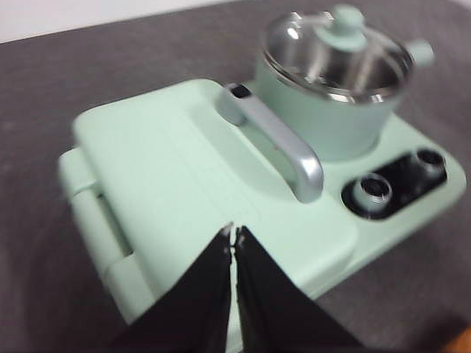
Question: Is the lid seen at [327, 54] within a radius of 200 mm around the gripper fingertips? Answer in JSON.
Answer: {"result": false}

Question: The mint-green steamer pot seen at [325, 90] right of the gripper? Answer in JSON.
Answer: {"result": true}

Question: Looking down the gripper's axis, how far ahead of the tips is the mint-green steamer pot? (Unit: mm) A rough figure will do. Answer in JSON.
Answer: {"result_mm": 251}

